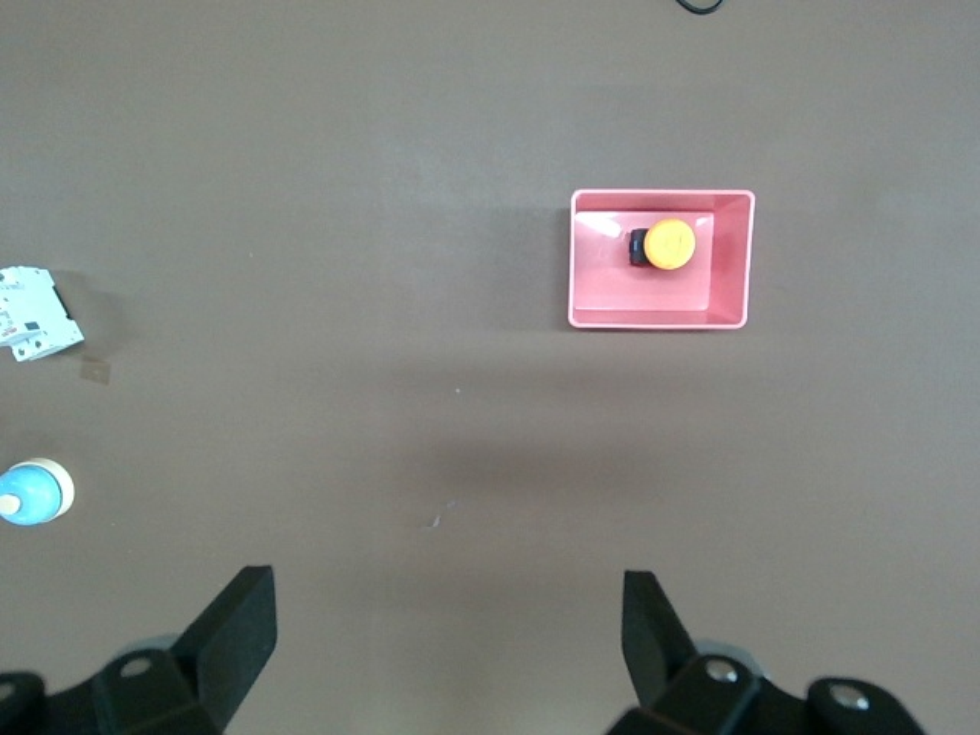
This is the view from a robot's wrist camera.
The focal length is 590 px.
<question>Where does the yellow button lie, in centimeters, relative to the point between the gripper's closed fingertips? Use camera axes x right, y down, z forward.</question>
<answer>14.6, -15.7, 29.4</answer>
